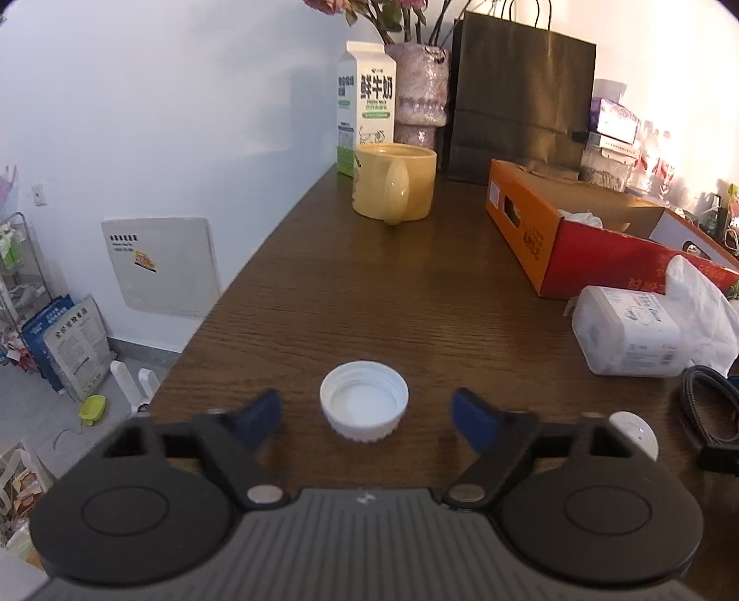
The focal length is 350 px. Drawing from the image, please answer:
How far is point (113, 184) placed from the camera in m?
0.757

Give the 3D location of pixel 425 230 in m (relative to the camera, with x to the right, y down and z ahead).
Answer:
(0.063, -0.084, 0.363)

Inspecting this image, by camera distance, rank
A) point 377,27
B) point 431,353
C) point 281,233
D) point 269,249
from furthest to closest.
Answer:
point 377,27 > point 281,233 > point 269,249 > point 431,353

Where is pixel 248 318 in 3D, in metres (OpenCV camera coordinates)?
(-0.081, 0.007, 0.226)

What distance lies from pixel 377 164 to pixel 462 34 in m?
0.385

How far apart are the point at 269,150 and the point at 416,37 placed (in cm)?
40.1

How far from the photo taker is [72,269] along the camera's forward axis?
0.952 metres

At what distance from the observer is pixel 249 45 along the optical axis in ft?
1.800

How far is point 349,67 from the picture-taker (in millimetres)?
437

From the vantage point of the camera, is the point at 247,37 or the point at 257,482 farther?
the point at 247,37

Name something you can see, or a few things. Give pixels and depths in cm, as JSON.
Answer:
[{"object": "milk carton", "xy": [365, 104], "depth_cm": 46.4}, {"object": "white cap", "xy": [364, 400], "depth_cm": 15.6}, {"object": "orange box", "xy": [522, 222], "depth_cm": 30.2}]

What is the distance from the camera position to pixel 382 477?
13.9 centimetres

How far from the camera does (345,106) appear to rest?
0.483 m

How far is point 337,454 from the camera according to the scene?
0.486 ft

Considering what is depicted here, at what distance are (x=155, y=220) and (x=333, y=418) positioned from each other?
3.025 feet

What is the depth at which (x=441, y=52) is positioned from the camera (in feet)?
1.450

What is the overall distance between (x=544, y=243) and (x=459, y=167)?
37.3 centimetres

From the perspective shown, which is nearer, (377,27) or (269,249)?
(269,249)
